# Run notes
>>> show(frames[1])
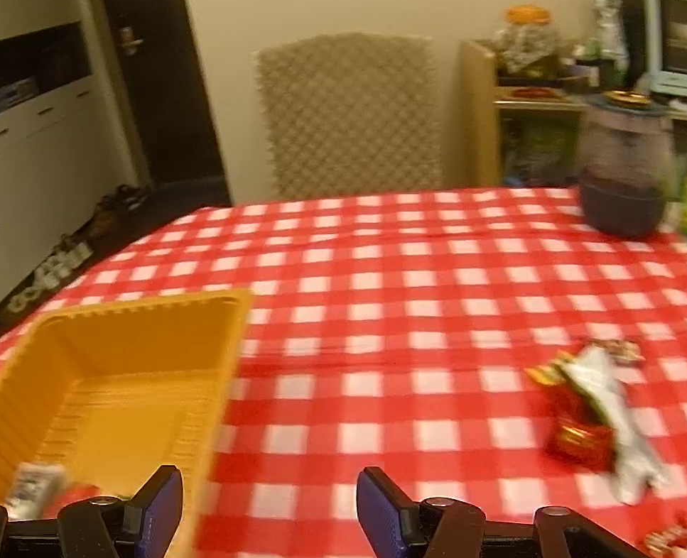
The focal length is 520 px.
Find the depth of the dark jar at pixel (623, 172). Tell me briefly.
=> 22.0 inches or so.
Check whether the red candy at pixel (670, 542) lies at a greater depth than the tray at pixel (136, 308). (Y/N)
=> N.
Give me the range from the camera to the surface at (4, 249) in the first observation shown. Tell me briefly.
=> 83.0 inches, roughly.
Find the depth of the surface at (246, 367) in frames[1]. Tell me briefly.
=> I'd say 17.7 inches.
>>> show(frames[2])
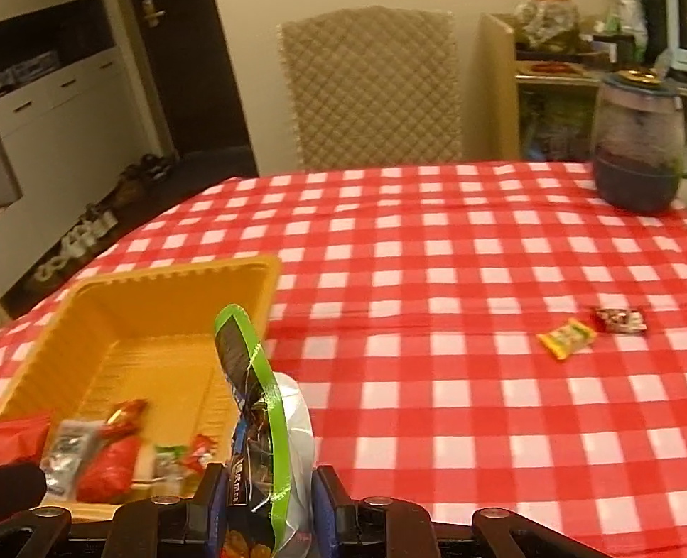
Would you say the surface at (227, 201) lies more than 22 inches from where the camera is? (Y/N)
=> Y.
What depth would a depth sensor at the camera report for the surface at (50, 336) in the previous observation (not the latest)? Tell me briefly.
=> 17.3 inches, roughly.
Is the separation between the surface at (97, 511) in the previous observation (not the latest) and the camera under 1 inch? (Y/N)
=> N.
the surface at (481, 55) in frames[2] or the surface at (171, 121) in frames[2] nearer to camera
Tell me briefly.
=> Going with the surface at (481, 55) in frames[2].
